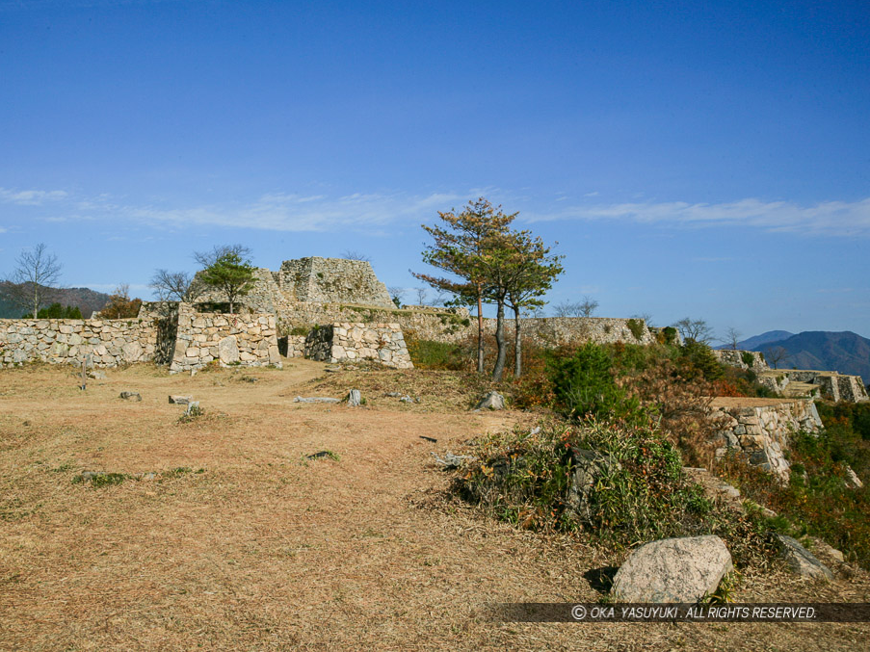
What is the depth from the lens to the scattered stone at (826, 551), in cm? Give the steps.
Opposite edges: (808, 542), (844, 558)
Physical size across the view ≈ 36.8 cm
Apparent size = sqrt((844 - 808)^2 + (558 - 542)^2) = 39 px
Focal length ≈ 560 px
Depth = focal length * physical size / apparent size = 560 * 36.8 / 39 = 528.4 cm
